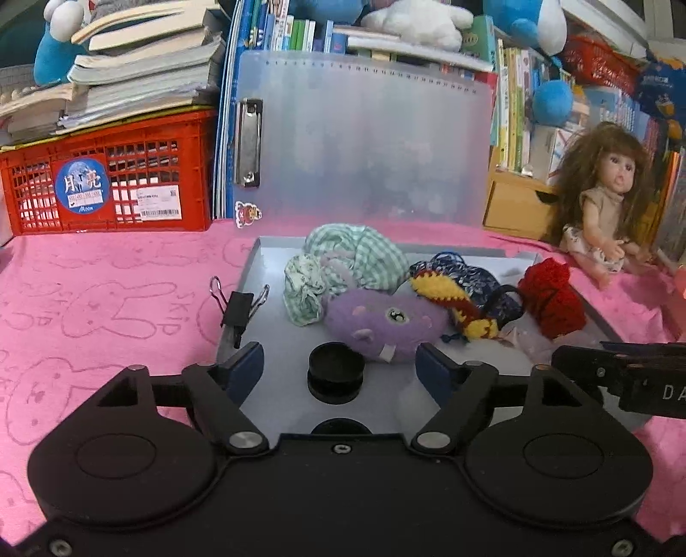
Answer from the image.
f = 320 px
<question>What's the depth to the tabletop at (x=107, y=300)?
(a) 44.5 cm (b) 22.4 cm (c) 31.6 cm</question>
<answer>(b) 22.4 cm</answer>
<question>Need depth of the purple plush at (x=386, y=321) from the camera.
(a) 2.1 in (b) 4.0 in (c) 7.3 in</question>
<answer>(c) 7.3 in</answer>
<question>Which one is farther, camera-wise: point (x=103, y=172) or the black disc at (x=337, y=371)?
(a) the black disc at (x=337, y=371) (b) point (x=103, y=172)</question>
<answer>(b) point (x=103, y=172)</answer>
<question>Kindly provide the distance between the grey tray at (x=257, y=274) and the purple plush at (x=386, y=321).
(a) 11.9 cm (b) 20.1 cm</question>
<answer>(a) 11.9 cm</answer>
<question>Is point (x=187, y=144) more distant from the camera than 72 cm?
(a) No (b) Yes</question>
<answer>(a) No</answer>
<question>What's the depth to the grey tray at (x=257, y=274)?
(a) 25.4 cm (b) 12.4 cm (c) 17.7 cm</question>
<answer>(a) 25.4 cm</answer>
